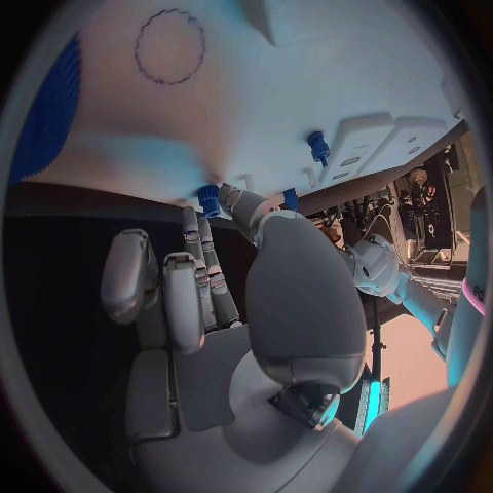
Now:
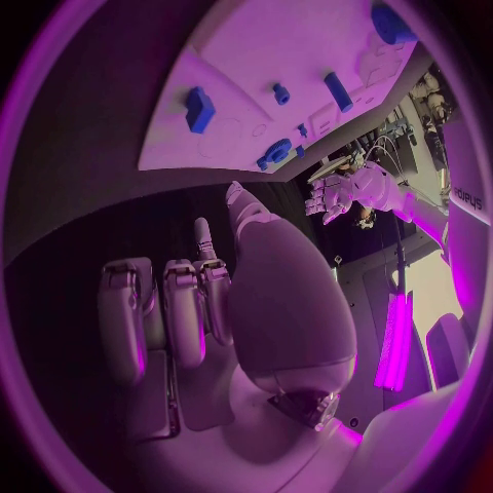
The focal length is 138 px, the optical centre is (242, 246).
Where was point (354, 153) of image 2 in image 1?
[332, 217]
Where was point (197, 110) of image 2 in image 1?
moved
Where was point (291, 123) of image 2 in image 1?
[302, 106]
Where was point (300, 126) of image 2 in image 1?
[316, 136]
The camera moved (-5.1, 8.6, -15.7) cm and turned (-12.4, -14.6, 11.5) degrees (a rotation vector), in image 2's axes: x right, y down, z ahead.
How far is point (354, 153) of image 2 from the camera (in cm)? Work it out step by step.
In image 1: (332, 217)
Lens distortion: too large to triangulate
Depth by eye ≈ 104.9 cm
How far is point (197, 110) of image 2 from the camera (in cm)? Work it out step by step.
In image 1: it moved, so can't triangulate
Depth by eye ≈ 8.0 cm
